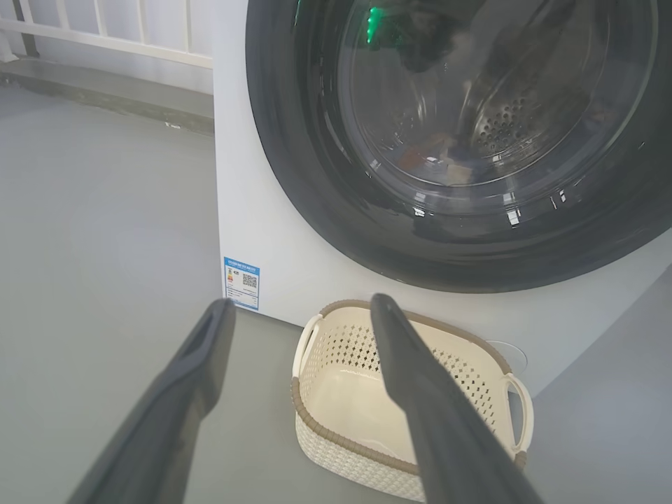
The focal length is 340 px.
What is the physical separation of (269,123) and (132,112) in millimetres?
1284

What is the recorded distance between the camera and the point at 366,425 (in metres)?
0.535

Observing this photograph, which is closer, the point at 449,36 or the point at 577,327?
the point at 449,36

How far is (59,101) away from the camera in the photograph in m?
1.418

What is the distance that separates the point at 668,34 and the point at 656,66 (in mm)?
26

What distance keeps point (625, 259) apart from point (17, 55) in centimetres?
219.7

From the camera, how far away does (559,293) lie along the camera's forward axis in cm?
47.0

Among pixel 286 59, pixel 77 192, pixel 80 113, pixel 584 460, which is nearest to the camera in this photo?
pixel 286 59

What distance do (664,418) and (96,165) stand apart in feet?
5.097

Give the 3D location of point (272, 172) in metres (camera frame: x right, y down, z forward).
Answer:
(-0.085, -0.107, 0.465)

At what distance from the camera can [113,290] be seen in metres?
0.653

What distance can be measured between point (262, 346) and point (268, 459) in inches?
7.73

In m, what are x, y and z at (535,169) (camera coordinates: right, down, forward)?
(0.232, -0.096, 0.413)

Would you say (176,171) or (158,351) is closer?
(158,351)

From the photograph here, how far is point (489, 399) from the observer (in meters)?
0.501

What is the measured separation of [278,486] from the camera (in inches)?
17.17

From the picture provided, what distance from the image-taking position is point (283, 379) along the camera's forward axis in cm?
56.6

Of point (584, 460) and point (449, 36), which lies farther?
point (584, 460)

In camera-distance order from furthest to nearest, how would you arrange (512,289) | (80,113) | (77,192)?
(80,113) → (77,192) → (512,289)

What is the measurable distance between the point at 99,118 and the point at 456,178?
1.494 meters

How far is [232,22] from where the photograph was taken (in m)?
0.371

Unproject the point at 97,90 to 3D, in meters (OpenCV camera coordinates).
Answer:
(-0.933, -0.636, 1.289)

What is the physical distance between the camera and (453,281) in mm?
455
